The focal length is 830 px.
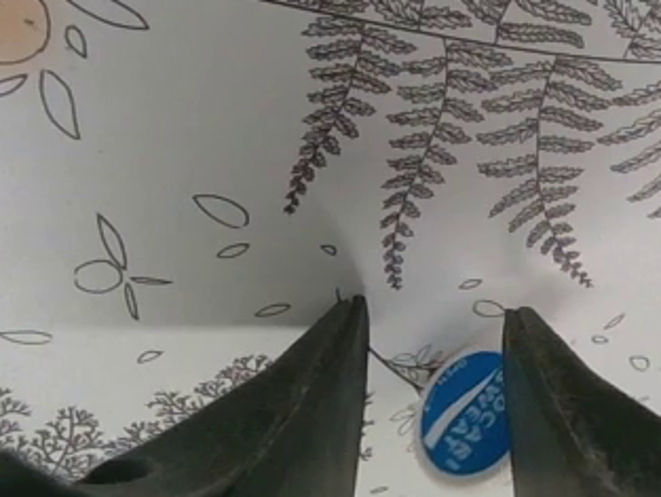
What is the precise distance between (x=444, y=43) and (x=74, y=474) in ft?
0.329

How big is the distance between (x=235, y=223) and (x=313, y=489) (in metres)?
0.047

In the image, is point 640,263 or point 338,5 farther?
point 640,263

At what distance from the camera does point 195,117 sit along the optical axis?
4.66 inches

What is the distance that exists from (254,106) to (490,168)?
0.043 meters

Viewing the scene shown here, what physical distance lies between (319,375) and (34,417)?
62 millimetres

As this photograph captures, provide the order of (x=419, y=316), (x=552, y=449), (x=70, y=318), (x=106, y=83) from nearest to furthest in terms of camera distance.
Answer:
(x=552, y=449)
(x=106, y=83)
(x=70, y=318)
(x=419, y=316)

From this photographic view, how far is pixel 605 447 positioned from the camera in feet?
0.264

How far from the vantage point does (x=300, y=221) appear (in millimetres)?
135

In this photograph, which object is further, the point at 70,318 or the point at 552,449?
the point at 70,318

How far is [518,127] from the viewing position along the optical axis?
135mm

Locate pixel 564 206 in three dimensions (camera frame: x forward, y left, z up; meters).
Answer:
(0.150, -0.043, 0.008)

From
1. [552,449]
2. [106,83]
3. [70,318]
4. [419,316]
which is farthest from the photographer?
[419,316]

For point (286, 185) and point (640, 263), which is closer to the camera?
point (286, 185)

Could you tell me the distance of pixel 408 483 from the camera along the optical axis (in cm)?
19.0

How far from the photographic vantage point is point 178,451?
0.274ft

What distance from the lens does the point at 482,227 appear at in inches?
5.79

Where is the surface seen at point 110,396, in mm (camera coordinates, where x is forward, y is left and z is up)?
(147, 36, -25)

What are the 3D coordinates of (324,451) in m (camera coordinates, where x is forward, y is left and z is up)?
(0.108, 0.001, -0.026)

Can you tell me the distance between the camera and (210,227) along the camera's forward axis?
131 millimetres

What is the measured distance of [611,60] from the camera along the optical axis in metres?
0.132

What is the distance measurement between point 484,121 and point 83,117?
6.0 centimetres

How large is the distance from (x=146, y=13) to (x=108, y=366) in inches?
2.43
